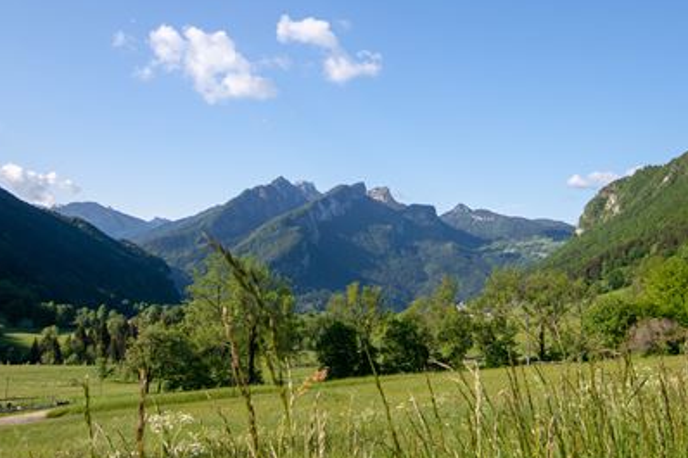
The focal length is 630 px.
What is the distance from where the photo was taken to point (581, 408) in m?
3.53

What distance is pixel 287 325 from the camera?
6.61ft

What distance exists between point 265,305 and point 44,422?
158ft

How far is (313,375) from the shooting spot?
8.16 ft

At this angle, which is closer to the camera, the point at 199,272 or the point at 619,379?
the point at 619,379

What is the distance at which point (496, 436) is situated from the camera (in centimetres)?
328

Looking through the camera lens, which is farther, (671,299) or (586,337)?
(671,299)

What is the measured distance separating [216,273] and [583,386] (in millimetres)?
58241

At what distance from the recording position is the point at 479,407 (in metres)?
3.20

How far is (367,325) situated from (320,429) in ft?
2.07

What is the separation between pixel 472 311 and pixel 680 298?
88024mm

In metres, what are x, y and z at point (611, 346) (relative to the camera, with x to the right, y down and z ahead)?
(1.92, 0.84, 4.68)

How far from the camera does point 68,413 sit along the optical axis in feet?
173

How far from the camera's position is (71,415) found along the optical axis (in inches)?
1994

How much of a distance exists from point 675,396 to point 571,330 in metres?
0.70

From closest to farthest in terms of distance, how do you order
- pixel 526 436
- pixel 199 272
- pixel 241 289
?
pixel 241 289
pixel 526 436
pixel 199 272

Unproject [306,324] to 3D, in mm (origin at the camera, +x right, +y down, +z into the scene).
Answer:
(-4512, 11313, 76642)

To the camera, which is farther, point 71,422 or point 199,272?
point 199,272

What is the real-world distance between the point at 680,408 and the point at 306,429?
2246 mm

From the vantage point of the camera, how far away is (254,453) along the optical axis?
2.39m

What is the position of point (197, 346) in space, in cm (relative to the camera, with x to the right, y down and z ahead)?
(-1630, 1299, 7088)

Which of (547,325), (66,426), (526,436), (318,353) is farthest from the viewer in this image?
(318,353)

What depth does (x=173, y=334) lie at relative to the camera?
72.6m
